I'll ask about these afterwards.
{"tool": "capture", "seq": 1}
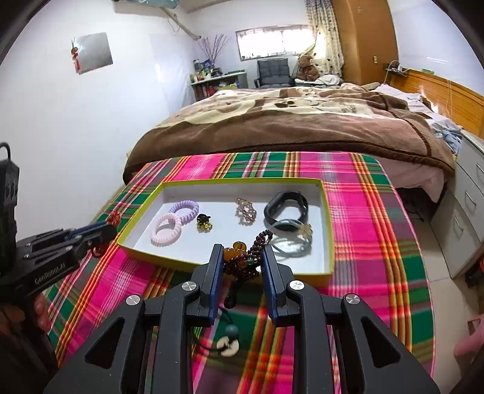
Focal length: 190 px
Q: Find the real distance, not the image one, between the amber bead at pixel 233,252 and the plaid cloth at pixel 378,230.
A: about 20.7 cm
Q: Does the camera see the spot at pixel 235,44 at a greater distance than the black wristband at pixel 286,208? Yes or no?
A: yes
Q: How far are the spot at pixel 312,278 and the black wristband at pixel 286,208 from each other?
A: about 12.6 cm
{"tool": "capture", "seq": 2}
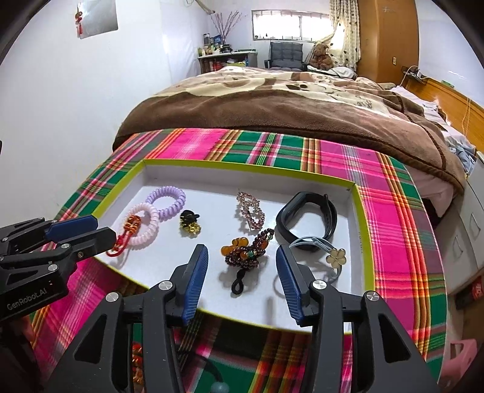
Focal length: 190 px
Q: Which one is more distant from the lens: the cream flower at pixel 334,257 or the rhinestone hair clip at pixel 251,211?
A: the rhinestone hair clip
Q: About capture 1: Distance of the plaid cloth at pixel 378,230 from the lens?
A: about 19.8 cm
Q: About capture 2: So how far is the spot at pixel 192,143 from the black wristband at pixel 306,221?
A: about 24.5 cm
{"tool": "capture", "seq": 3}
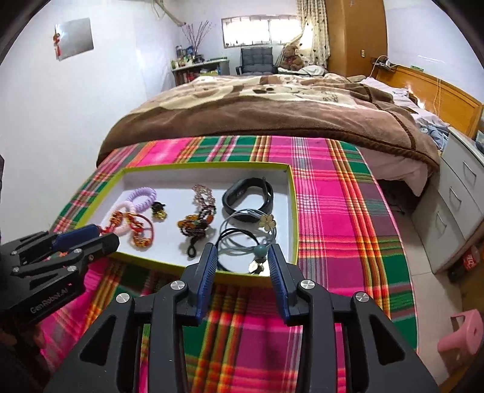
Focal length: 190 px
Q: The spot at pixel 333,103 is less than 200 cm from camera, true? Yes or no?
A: yes
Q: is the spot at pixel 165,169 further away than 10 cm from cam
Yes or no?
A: yes
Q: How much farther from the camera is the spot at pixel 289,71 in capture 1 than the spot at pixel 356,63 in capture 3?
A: 81.3 cm
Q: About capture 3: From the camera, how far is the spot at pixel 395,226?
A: about 17.7 cm
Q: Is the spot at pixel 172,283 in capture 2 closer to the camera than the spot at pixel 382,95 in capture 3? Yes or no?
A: yes
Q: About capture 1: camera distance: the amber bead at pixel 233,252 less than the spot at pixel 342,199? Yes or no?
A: yes
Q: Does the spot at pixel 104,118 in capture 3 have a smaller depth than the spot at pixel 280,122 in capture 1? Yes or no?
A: no
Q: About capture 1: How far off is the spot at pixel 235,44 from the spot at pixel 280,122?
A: about 250.4 cm
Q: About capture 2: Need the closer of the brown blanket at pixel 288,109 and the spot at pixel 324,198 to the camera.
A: the spot at pixel 324,198
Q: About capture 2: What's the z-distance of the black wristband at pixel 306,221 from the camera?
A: about 18.2 cm
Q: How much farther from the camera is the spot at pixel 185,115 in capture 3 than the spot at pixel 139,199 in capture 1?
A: 33.0 cm
